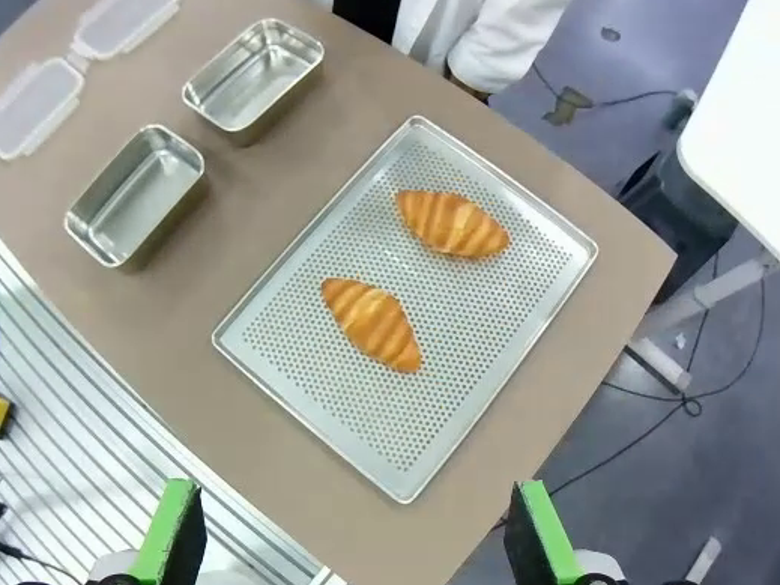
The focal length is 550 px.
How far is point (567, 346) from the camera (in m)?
0.639
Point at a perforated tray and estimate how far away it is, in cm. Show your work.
Pixel: (478, 313)
Opposite edges: (311, 221), (506, 380)
Span in the image = √((506 - 311)² + (380 - 221)²) = 252 px
Physical span ≈ 30.9 cm
Depth = focal length · physical span / span in the image = 550 · 30.9 / 252 = 67.4 cm
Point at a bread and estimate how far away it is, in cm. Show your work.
Pixel: (371, 318)
Opposite edges: (331, 278), (419, 366)
Span in the image = √((419 - 331)² + (366 - 278)²) = 124 px
Physical span ≈ 14.4 cm
Depth = focal length · physical span / span in the image = 550 · 14.4 / 124 = 63.9 cm
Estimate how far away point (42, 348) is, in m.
0.801
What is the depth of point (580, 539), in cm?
143.6
